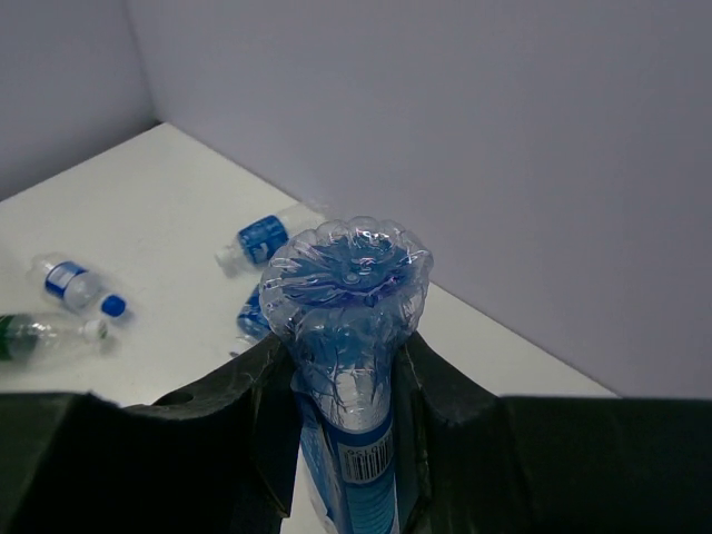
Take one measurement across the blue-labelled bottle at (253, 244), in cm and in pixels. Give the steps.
Actual size ~ 19.0 cm
Edges: (222, 267), (308, 207)
Apparent size = sqrt((308 - 222)**2 + (267 - 207)**2) = 105 px
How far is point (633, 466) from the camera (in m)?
0.031
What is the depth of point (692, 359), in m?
0.509
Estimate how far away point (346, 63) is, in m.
0.584
